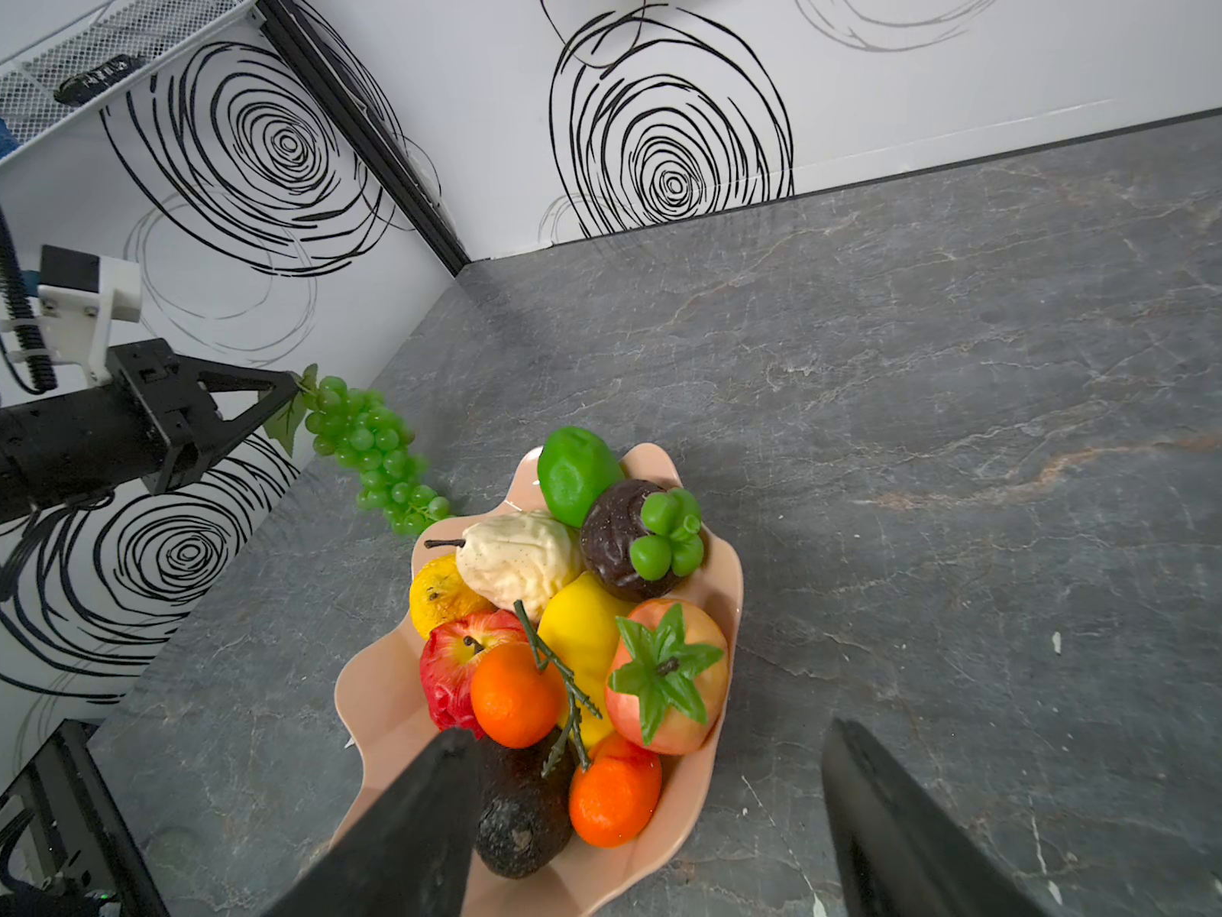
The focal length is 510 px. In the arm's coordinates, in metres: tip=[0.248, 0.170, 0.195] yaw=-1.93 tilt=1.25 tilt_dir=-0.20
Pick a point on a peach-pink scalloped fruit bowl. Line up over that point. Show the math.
Peach-pink scalloped fruit bowl: pixel (376, 699)
Where the gripper would land: (828, 867)
Gap right in the image ≈ -0.238 m
Gap up in the image ≈ 0.084 m
Image right, in the arm's axes = (cos(yaw), sin(yaw)) = (cos(-1.93), sin(-1.93)) = (-0.352, -0.936)
Image up, in the arm's axes = (-sin(yaw), cos(yaw)) = (0.936, -0.352)
Move = gap right × image right + gap up × image up = -0.238 × (-0.352, -0.936) + 0.084 × (0.936, -0.352) = (0.162, 0.193) m
Target = tip + move = (0.248, 0.170) + (0.162, 0.193) = (0.410, 0.363) m
Length of the move = √(0.162² + 0.193²) = 0.252 m
Lined up before moving (within 0.02 m)? 0.252 ≥ 0.02, so no
